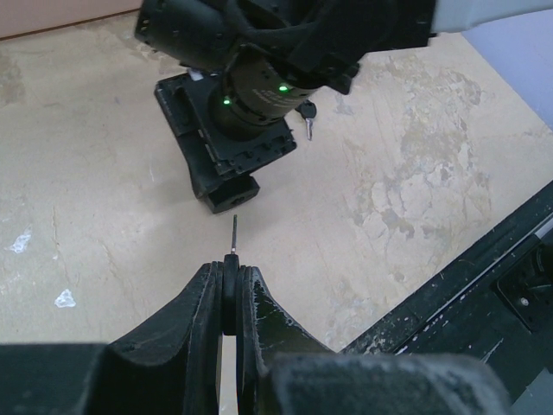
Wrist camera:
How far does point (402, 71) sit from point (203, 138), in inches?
16.5 in
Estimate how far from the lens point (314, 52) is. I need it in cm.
18.9 cm
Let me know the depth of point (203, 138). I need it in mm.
323 mm
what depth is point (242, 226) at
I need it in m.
0.407 m
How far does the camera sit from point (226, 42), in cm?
21.2 cm
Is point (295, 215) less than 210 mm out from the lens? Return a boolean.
false
